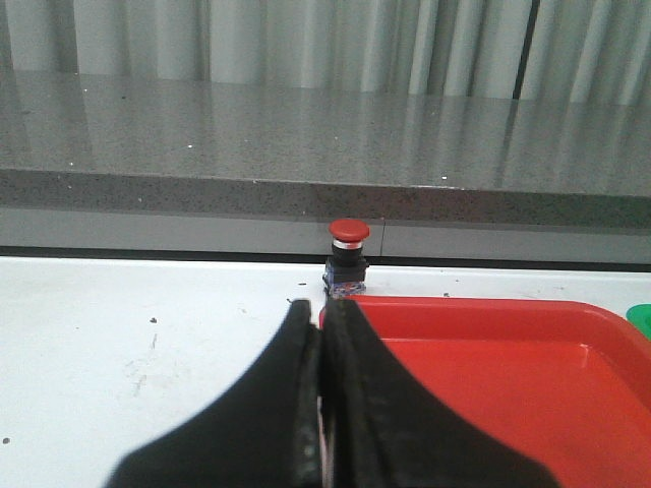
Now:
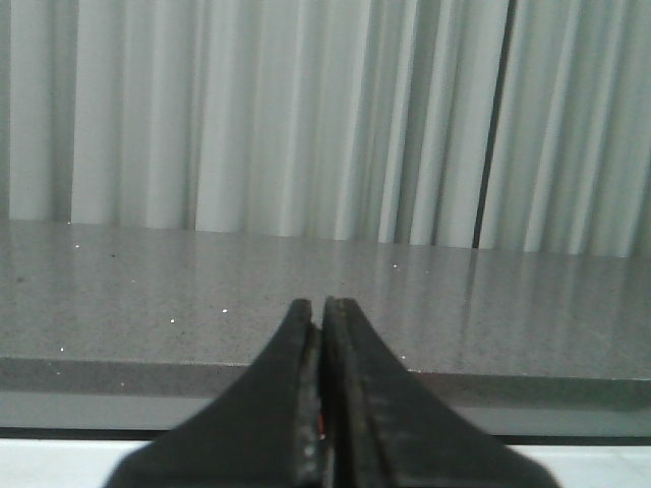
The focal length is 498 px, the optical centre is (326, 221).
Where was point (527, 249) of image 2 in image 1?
[573, 100]
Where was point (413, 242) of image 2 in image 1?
[447, 93]
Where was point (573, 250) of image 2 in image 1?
[623, 101]
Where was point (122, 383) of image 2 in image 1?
[140, 199]
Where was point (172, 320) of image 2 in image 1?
[189, 146]
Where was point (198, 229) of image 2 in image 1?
[214, 80]
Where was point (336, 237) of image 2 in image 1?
[363, 88]
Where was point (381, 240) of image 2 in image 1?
[413, 91]
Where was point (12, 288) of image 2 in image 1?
[18, 118]
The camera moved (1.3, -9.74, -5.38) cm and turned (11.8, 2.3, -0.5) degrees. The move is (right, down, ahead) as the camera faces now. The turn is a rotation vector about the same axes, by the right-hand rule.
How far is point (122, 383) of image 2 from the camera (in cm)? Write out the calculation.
In image 1: (140, 199)
Lens distortion: small
Corrected for the turn = (140, 199) rotated by (-11.8, -2.3, 0.5) degrees = (114, 301)
Shift in y = 301 - 383 = -82 px
Pixels from centre = 301 - 221 = 80 px
Depth = (focal length × move down - pixels from centre × move ahead) / shift = (498 × (-9.74) - 80 × (-5.38)) / (-82) = (-4850.52 - (-430.4)) / (-82) = -4420.12 / (-82) = 53.9 cm
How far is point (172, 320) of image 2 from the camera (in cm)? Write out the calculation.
In image 1: (189, 146)
Lens distortion: small
Corrected for the turn = (189, 146) rotated by (-11.8, -2.3, 0.5) degrees = (169, 248)
Shift in y = 248 - 320 = -72 px
Pixels from centre = 248 - 221 = 27 px
Depth = (focal length × move down - pixels from centre × move ahead) / shift = (498 × (-9.74) - 27 × (-5.38)) / (-72) = (-4850.52 - (-145.26)) / (-72) = -4705.26 / (-72) = 65.4 cm
